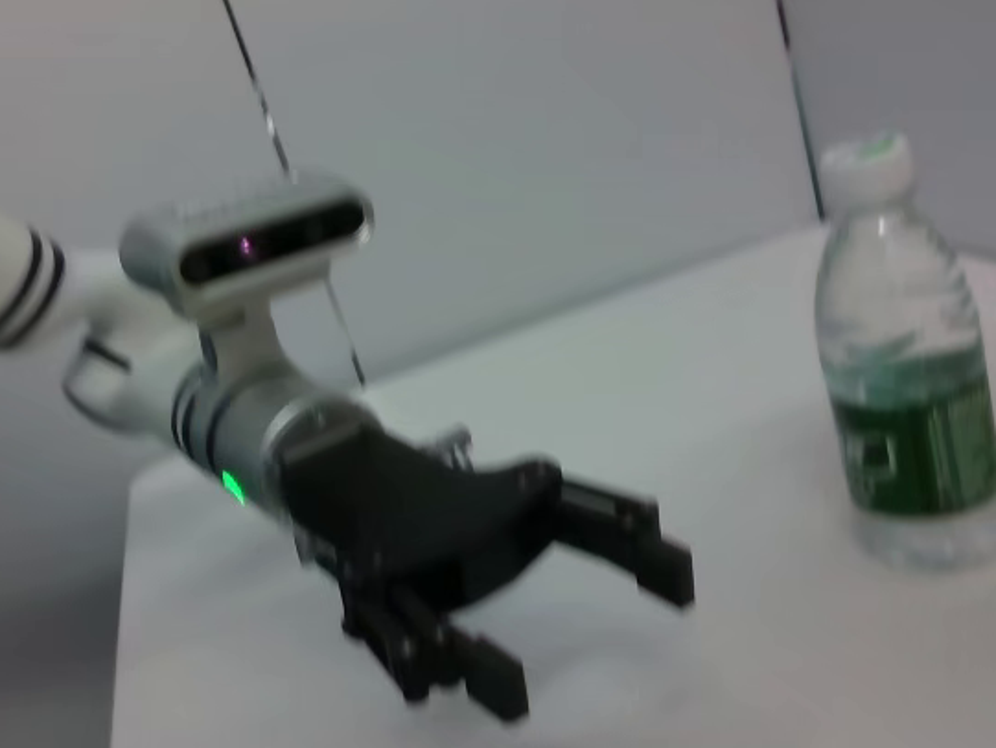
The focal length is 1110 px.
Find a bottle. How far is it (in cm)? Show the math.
Position in the image: (899, 341)
Edge pixels: (866, 140), (937, 567)
Apparent size = sqrt((937 - 866)**2 + (567 - 140)**2) = 433 px
Real size ~ 17.5 cm
Depth = focal length * real size / apparent size = 1110 * 17.5 / 433 = 44.9 cm
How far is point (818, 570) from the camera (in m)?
0.485
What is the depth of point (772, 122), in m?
0.895
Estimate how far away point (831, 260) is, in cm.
43.7
